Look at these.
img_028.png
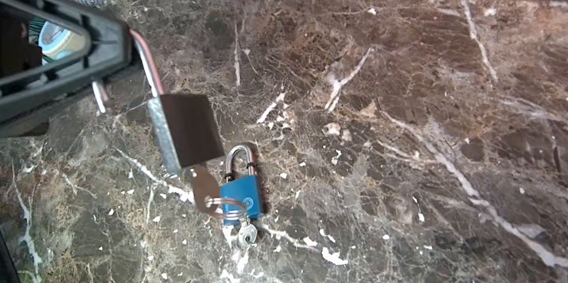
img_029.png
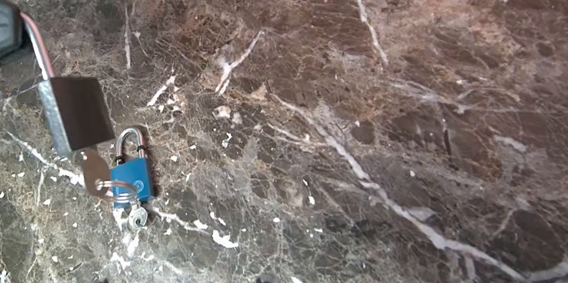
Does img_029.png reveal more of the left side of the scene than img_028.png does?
no
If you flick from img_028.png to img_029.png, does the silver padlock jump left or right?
left
